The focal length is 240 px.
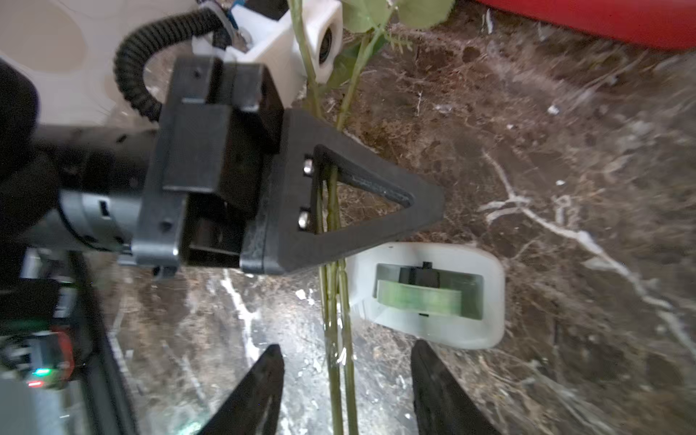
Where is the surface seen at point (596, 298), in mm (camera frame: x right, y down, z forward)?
(159, 49, 155)

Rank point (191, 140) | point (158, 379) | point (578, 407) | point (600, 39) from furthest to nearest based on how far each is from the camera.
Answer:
1. point (158, 379)
2. point (600, 39)
3. point (578, 407)
4. point (191, 140)

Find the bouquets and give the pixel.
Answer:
[334,297]

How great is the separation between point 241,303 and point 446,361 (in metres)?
0.191

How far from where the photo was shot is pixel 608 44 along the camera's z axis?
0.189 meters

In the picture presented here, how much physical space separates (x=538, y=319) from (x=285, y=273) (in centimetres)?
17.2

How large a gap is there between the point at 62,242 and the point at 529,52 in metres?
0.324

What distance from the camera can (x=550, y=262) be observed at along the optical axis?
0.550 feet

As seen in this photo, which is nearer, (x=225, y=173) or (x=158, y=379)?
(x=225, y=173)

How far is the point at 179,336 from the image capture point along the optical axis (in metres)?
0.261

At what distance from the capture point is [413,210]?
0.363 ft

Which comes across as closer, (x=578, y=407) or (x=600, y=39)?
(x=578, y=407)

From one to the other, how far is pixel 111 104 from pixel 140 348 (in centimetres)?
45.9

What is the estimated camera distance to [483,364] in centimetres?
16.6

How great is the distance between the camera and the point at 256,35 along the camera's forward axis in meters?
0.123

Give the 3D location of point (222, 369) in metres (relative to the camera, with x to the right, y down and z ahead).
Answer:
(-0.120, 0.137, 0.234)

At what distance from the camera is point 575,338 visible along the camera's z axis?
15.3cm

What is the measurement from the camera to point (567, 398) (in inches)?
5.82
